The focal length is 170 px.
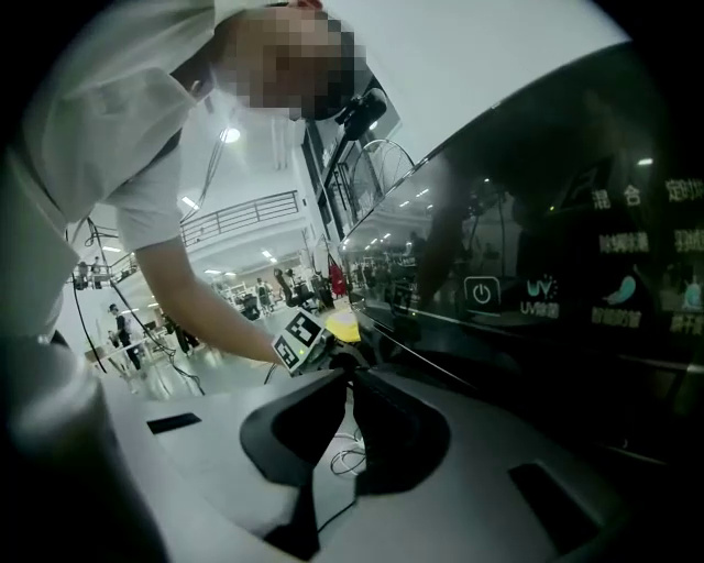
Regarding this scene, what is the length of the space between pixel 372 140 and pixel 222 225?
4.879 metres

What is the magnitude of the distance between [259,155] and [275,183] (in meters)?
1.054

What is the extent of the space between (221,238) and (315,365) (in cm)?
576.0

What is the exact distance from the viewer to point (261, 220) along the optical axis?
4.500m

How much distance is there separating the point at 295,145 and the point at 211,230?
11.805ft

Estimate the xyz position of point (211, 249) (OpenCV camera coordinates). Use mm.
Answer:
(-4429, -1060, 4143)

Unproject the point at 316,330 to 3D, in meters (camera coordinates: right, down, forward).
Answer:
(-0.069, 0.080, 0.278)

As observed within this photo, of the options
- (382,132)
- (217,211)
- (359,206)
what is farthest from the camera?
(217,211)

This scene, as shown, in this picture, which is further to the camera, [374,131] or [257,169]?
[257,169]

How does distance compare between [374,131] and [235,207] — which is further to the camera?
[235,207]

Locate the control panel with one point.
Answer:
(573, 290)

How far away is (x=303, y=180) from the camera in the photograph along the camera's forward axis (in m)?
4.428

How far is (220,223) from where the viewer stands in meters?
4.130

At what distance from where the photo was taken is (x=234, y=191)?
412.0 cm

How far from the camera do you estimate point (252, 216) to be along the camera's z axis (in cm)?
442.3

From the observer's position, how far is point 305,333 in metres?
0.274

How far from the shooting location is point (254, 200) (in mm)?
4333

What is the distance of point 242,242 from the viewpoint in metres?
4.485
